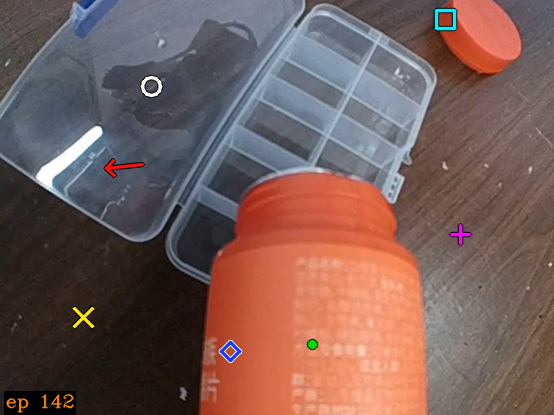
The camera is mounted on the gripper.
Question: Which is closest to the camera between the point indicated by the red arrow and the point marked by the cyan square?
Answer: point indicated by the red arrow

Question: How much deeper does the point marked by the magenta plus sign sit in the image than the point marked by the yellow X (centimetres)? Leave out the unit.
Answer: 3.8

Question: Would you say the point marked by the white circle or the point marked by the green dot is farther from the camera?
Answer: point marked by the white circle

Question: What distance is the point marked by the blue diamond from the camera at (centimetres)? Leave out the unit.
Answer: 6.7

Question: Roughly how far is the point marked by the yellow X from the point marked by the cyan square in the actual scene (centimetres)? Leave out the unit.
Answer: 22.7

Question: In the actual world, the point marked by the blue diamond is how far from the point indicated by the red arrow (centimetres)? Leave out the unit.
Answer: 9.9

